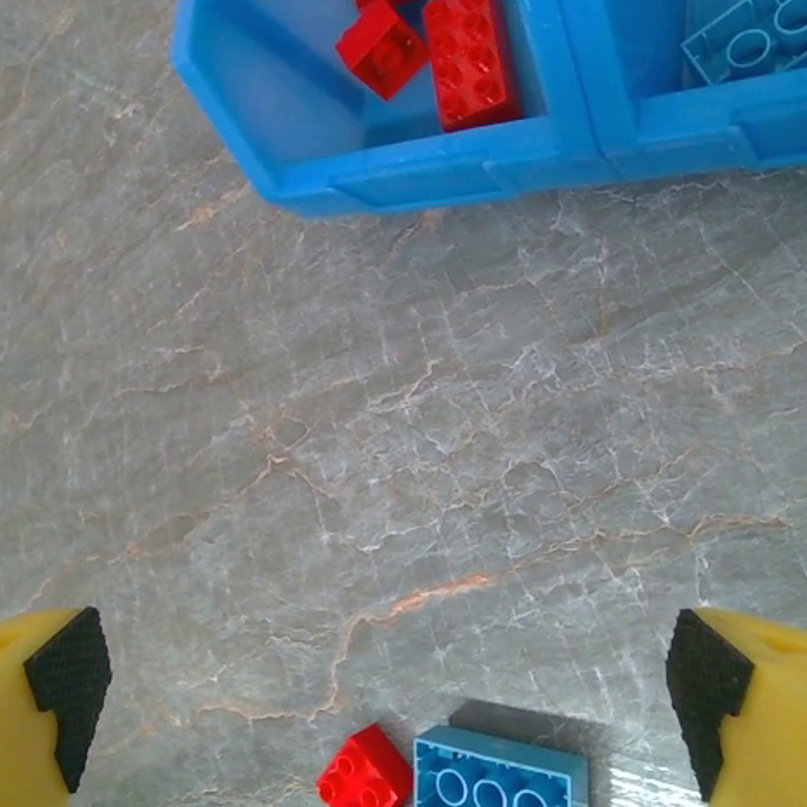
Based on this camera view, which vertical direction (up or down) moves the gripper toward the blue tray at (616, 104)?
up

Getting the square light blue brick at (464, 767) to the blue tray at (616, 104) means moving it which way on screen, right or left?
right

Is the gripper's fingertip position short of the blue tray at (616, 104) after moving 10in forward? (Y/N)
N

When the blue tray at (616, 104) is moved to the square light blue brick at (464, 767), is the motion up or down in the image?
down

